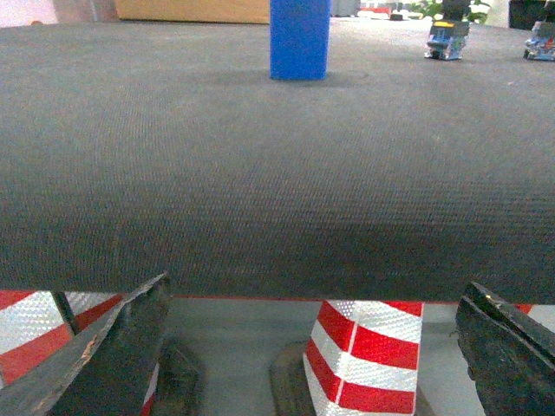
- Which sits in front relative to the camera, the point at (133, 146) or the point at (530, 233)?
= point at (530, 233)
- So how far away from us is the point at (404, 263) in this picture in centimeters? Leave out the unit.
= 16.2
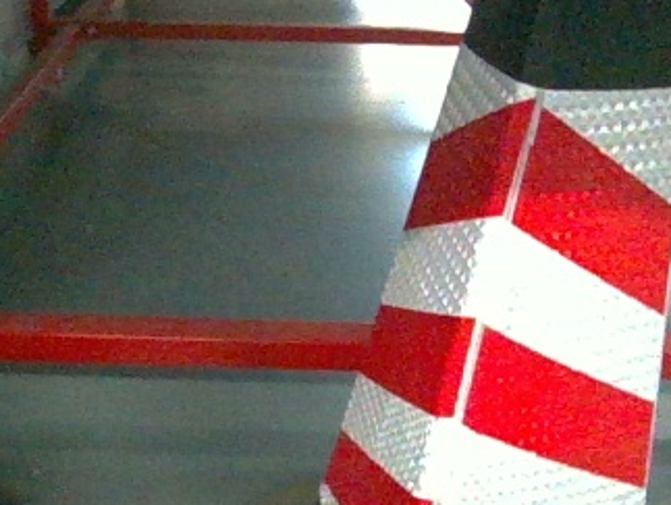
- So how far away from us is the point at (387, 314) in this picture in centimeters? Leave out the unit.
= 59.8
